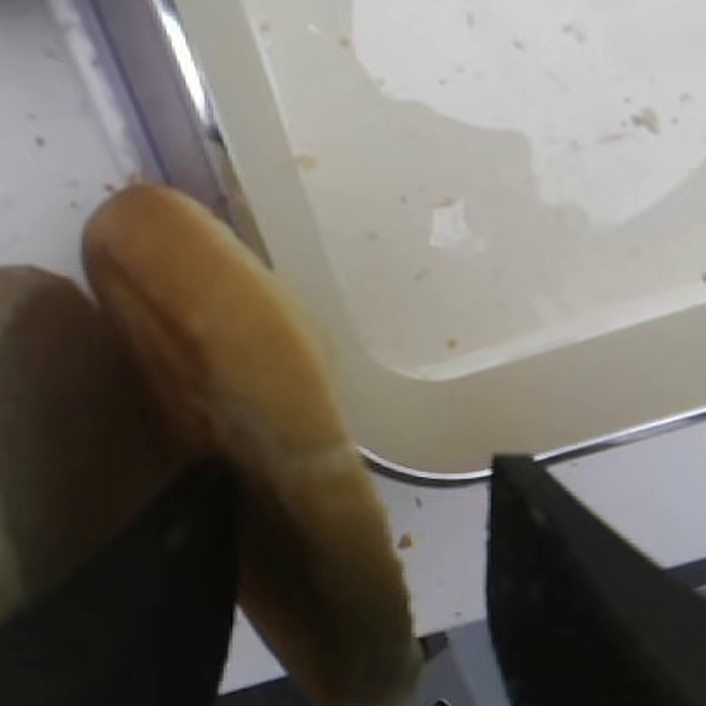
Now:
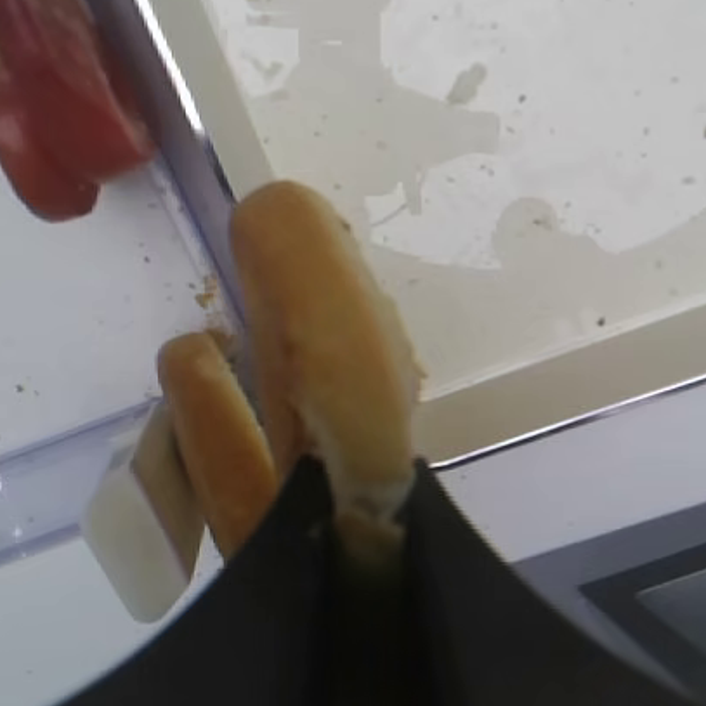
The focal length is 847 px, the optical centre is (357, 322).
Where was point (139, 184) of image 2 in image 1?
[29, 13]
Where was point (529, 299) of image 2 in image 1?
[614, 235]
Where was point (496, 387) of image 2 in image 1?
[555, 363]
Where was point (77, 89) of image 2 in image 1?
out of view
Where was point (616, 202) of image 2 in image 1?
out of view
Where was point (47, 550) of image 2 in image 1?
out of view
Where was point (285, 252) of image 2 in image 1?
moved
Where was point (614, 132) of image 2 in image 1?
out of view
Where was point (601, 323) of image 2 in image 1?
out of view
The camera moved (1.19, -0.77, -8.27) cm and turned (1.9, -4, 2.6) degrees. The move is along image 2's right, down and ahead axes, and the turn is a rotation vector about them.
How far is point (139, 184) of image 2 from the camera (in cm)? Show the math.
Match in image 1: (29, 13)
Lens distortion: small
Corrected for the turn = (29, 13) rotated by (-1.9, 4, -2.6) degrees = (86, 65)
Parallax in y = 65 − 184 = -119 px
Pixels from centre = 65 − 322 = -257 px
Depth = (focal length × move down − pixels from centre × move ahead) ÷ parallax = (847 × (-0.77) − (-257) × (-8.27)) ÷ (-119) = (-652.19 − 2125.39) ÷ (-119) = -2777.58 ÷ (-119) = 23.3 cm
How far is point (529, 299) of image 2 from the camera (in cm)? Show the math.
Match in image 1: (614, 235)
Lens distortion: small
Corrected for the turn = (614, 235) rotated by (-1.9, 4, -2.6) degrees = (675, 248)
Parallax in x = 675 − 529 = 146 px
Pixels from centre = 675 − 357 = 318 px
Depth = (focal length × move right − pixels from centre × move ahead) ÷ parallax = (847 × 1.19 − 318 × (-8.27)) ÷ 146 = (1007.93 − (-2629.86)) ÷ 146 = 3637.79 ÷ 146 = 24.9 cm
